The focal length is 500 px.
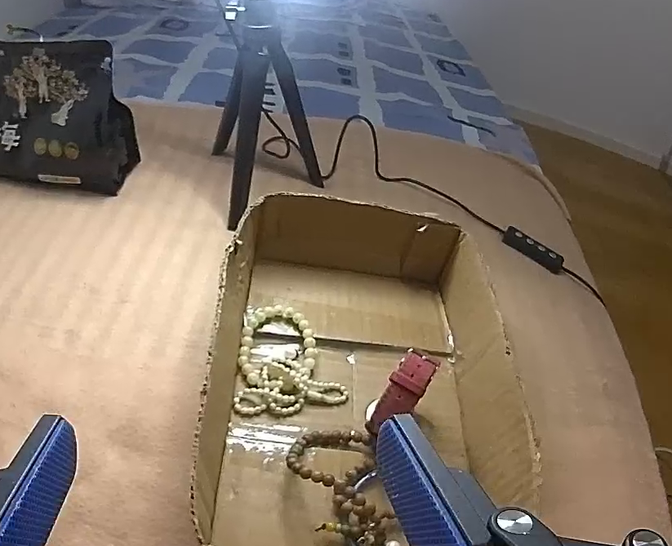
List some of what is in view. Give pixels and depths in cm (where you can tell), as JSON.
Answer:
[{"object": "tripod", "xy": [246, 108], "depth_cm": 41.1}, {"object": "black printed bag", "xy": [29, 118], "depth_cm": 39.7}, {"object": "cream bead string", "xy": [278, 359]}, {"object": "cardboard box", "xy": [217, 367], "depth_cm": 26.2}, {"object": "red watch strap", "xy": [411, 383], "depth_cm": 26.8}]

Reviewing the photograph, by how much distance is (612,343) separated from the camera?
0.428 m

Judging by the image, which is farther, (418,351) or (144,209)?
(144,209)

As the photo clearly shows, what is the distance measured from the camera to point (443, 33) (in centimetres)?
123.9

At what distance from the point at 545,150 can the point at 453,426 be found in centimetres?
150.1

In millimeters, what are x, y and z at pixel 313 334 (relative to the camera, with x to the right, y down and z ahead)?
(-15, 42, 346)

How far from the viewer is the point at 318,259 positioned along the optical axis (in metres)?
0.400

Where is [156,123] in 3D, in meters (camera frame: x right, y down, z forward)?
(-0.209, -0.182, 0.555)

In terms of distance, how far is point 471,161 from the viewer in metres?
0.622

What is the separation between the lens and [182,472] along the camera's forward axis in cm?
26.1

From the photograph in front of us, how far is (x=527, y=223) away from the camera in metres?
0.543

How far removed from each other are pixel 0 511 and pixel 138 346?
0.875 ft

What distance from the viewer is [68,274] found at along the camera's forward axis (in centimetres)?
35.3

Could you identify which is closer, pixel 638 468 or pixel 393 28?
pixel 638 468

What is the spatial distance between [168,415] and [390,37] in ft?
3.422

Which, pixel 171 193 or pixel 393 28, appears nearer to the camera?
pixel 171 193

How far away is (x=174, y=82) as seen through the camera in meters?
0.684

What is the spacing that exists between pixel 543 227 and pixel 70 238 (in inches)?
19.41
